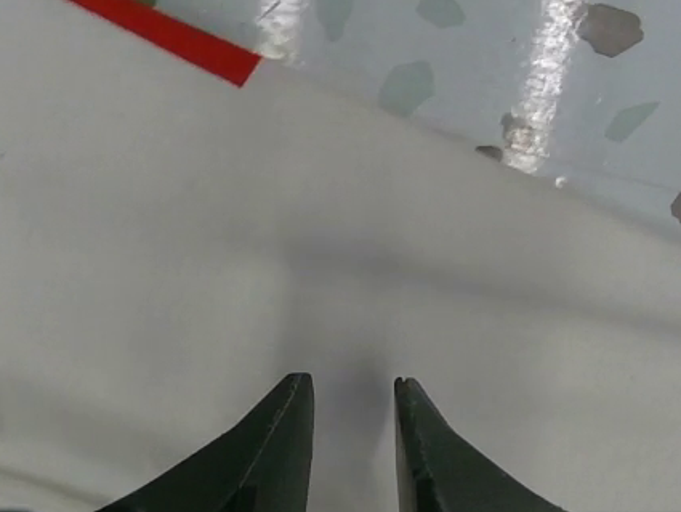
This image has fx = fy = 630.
[request] How much distance separates the camera from the spot at pixel (153, 422)?
[A] 32.6 centimeters
[B] 17.2 centimeters
[reply] [B] 17.2 centimeters
[request] Compute the norm of the vector from the spot at pixel (523, 384) to the spot at pixel (120, 400).
[A] 103.3 centimeters
[B] 11.0 centimeters
[C] 23.2 centimeters
[D] 49.0 centimeters
[reply] [B] 11.0 centimeters
[request] What's the depth of the spot at pixel (186, 47) in this frame?
[A] 3.4 centimeters
[B] 5.7 centimeters
[C] 9.4 centimeters
[D] 15.6 centimeters
[reply] [D] 15.6 centimeters
[request] Between the spot at pixel (675, 2) and the spot at pixel (186, 291), what's the distance?
[A] 14.5 centimeters
[B] 22.4 centimeters
[reply] [A] 14.5 centimeters
